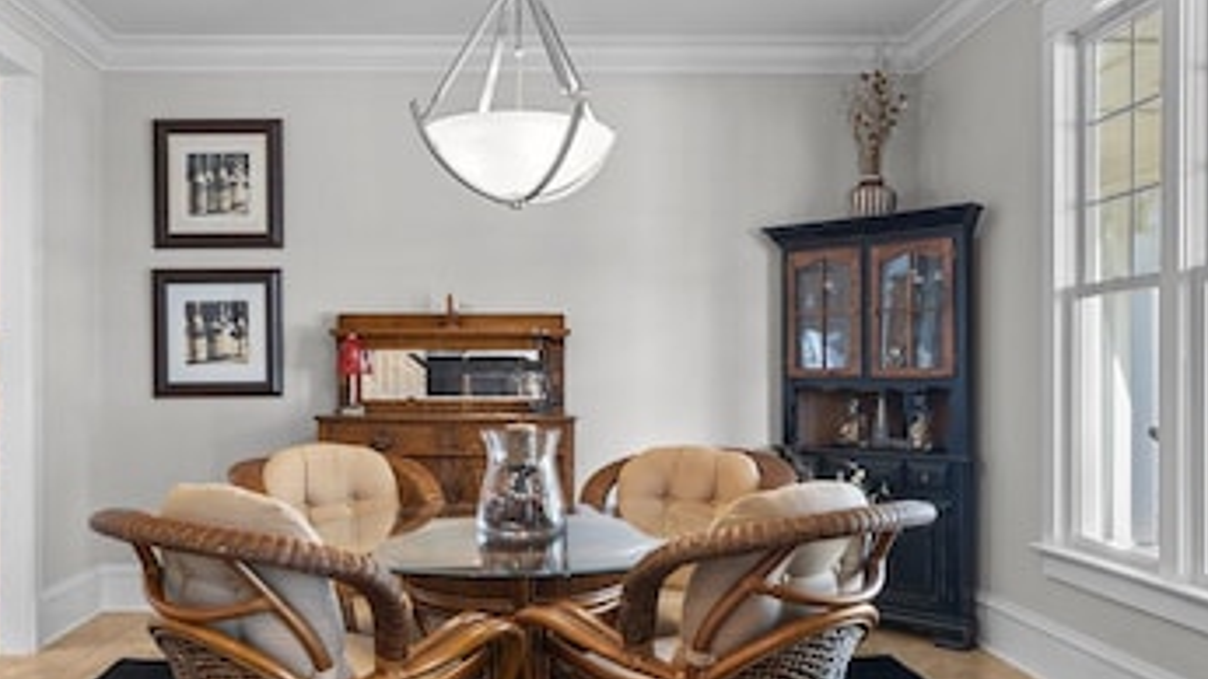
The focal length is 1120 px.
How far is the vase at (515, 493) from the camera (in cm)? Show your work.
Edges: (520, 423), (520, 548)
Actual span ≈ 31.8 cm
Span in pixels = 548 - 423 = 125 px
Depth = focal length × actual span / span in pixels = 1120 × 31.8 / 125 = 284.9 cm
